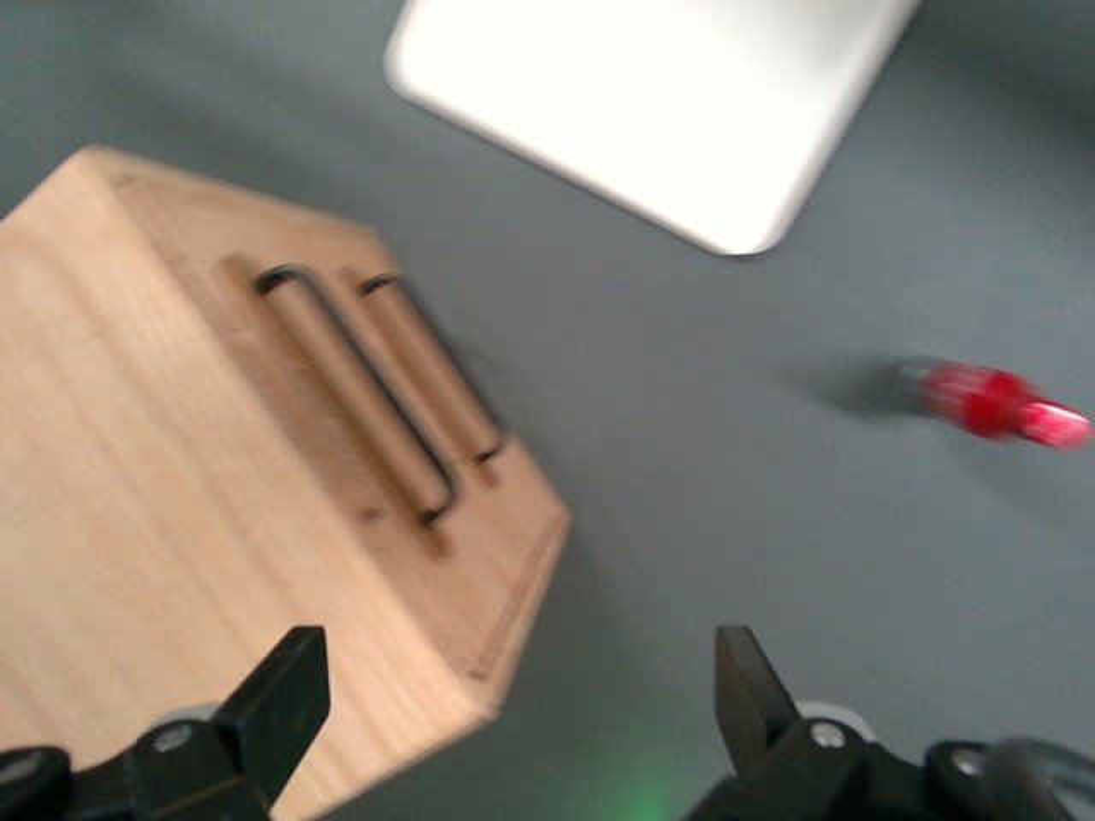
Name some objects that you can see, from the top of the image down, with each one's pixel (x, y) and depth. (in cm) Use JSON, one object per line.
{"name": "white tray", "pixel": [714, 122], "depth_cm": 55.3}
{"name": "red bottle", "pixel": [982, 401], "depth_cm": 49.3}
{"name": "wooden cabinet", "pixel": [233, 419], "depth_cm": 29.1}

